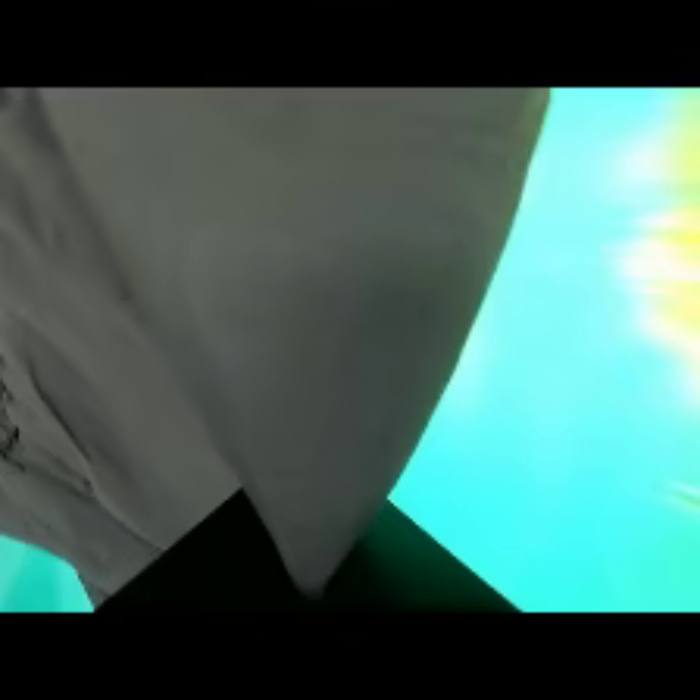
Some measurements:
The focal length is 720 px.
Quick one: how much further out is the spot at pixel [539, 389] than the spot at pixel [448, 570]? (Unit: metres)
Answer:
0.081 metres.
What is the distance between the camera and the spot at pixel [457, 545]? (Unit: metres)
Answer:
0.259 metres.
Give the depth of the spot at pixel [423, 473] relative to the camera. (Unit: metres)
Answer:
0.257 metres.
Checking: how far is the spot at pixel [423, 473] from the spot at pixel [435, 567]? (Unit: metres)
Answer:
0.104 metres.
